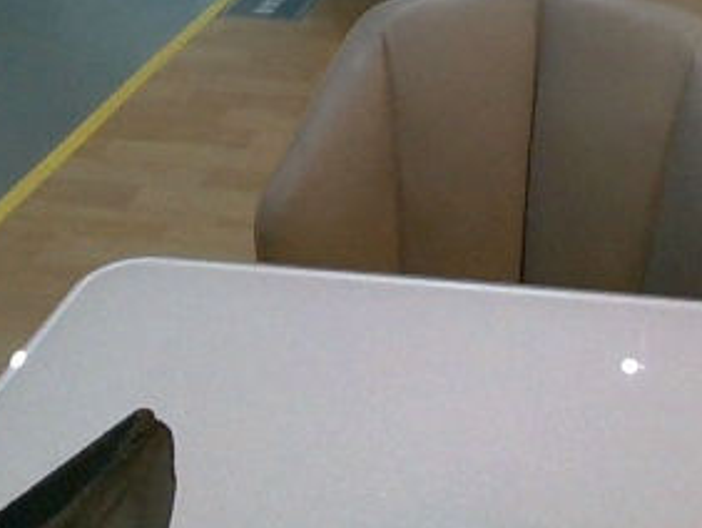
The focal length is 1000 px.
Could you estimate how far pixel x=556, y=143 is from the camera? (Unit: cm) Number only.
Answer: 89.8
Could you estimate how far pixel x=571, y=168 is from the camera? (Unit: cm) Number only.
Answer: 89.8
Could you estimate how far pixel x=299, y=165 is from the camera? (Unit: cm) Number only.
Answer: 88.1
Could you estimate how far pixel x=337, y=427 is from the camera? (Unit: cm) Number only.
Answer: 65.4
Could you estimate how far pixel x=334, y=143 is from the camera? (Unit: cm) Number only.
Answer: 87.9
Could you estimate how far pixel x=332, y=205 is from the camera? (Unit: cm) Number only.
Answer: 88.9
